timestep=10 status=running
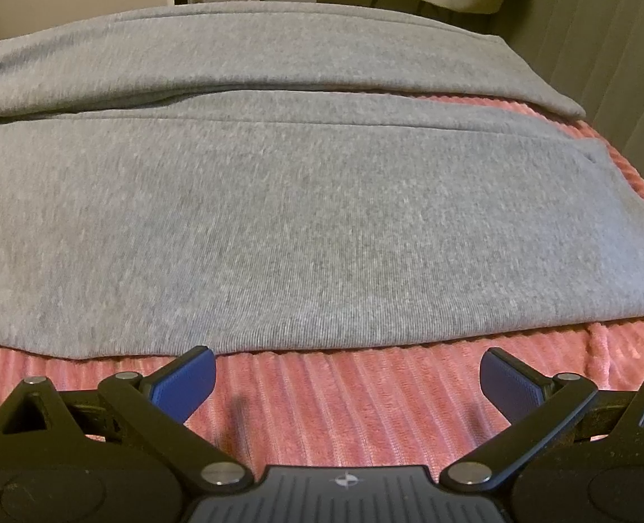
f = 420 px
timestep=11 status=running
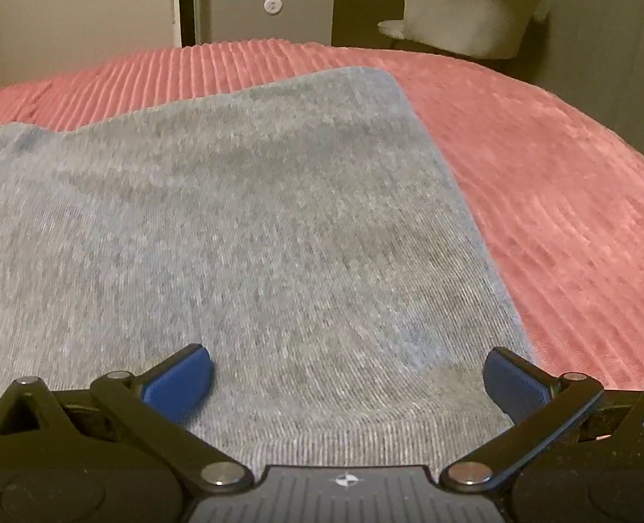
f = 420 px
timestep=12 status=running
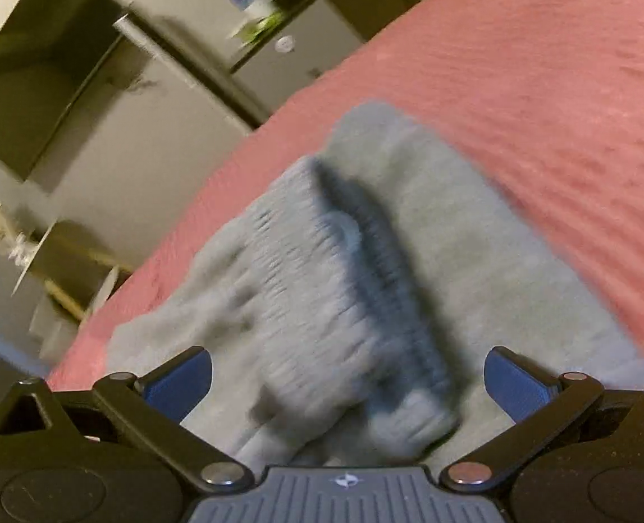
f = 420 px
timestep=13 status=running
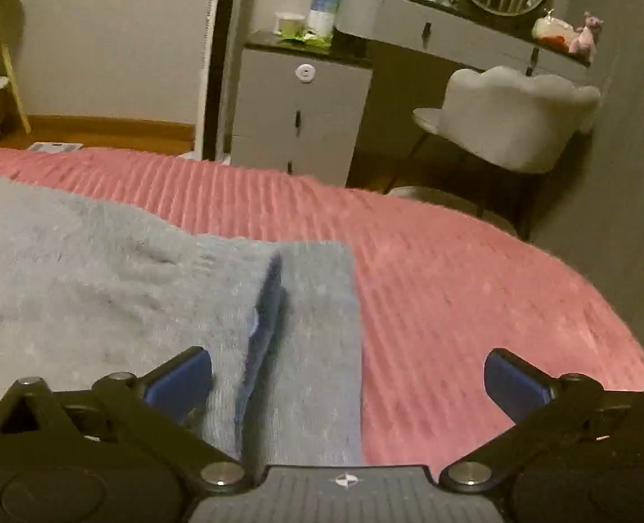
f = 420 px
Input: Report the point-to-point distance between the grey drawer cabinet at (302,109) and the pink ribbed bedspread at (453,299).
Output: 41.5 in
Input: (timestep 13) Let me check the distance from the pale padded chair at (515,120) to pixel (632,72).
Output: 19.7 in
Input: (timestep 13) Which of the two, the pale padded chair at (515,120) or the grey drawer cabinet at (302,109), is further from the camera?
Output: the grey drawer cabinet
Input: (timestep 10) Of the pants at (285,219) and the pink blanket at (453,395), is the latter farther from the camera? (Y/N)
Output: N
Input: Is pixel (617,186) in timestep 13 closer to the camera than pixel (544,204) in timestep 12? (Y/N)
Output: N
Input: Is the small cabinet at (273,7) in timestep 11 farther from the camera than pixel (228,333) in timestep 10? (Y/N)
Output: Y
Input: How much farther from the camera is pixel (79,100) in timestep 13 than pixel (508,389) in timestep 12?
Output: 56.8 in
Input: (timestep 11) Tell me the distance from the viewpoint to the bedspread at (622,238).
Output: 9.4 in
